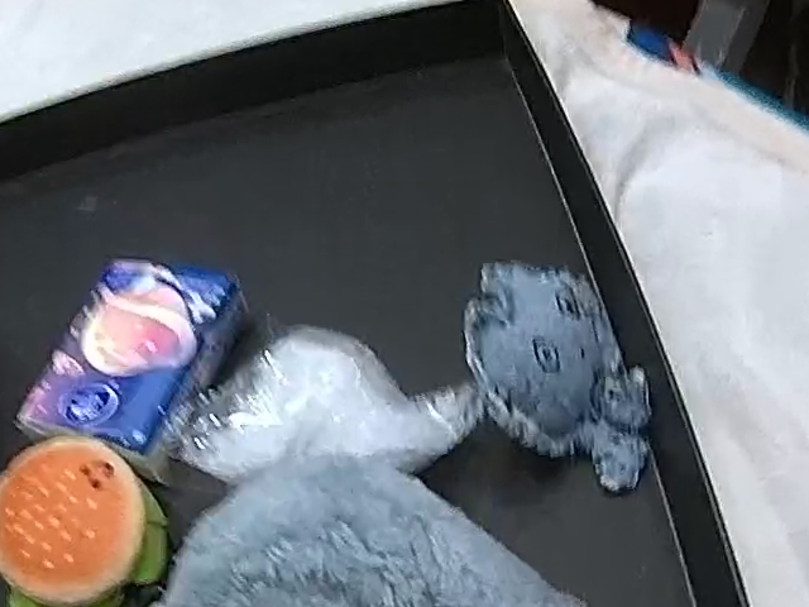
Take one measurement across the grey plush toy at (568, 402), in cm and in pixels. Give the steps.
Actual span ≈ 7.6 cm
Opposite edges: (490, 265), (619, 491)
Span in pixels = √((619 - 490)² + (491 - 265)²) = 260 px
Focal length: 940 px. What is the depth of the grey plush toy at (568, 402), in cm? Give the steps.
Depth = focal length · actual span / span in pixels = 940 · 7.6 / 260 = 27.5 cm
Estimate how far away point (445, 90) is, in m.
0.37
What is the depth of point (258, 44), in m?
0.36
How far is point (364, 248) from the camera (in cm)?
32.8
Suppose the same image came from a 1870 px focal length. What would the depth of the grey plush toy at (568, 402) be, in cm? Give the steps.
Depth = focal length · actual span / span in pixels = 1870 · 7.6 / 260 = 54.7 cm
